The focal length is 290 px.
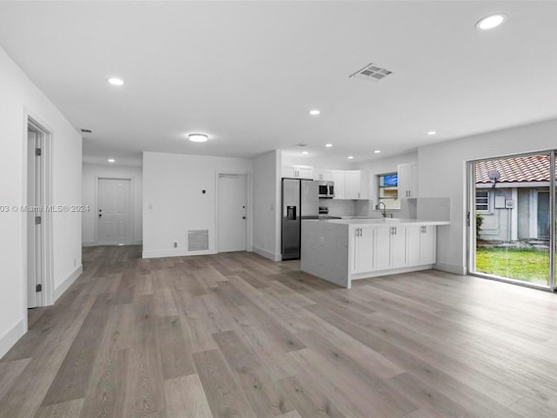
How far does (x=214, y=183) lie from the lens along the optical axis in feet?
24.1

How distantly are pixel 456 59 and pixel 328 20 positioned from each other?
4.16 feet

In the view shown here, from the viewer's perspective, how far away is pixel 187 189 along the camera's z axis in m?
7.07

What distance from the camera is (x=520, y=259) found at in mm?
4748

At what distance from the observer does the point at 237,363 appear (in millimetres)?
2251

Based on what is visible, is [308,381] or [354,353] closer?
[308,381]

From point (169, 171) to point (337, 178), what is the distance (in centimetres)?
431

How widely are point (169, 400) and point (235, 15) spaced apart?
249 centimetres

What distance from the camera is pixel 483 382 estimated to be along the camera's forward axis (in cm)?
201

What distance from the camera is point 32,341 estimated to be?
257 cm

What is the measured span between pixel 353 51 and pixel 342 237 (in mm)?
2758

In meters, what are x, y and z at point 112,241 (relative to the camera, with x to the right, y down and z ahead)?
(-5.01, 0.99, 8.75)

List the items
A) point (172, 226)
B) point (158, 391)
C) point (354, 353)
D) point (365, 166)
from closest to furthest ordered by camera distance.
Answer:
point (158, 391)
point (354, 353)
point (172, 226)
point (365, 166)

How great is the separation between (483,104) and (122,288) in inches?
213

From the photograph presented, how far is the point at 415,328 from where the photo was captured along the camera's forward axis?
2.91 metres

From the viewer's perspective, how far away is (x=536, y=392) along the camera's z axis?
1902 mm

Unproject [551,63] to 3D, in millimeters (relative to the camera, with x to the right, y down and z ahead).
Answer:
(2336, -1246, 2495)

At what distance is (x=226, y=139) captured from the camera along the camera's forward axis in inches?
215

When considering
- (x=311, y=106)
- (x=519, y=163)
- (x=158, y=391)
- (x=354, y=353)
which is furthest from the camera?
(x=519, y=163)

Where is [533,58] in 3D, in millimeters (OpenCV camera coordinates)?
(2121, -1250, 2422)

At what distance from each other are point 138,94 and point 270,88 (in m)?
1.47

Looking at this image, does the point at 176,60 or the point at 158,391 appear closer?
the point at 158,391

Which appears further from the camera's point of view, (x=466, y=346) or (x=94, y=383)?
(x=466, y=346)
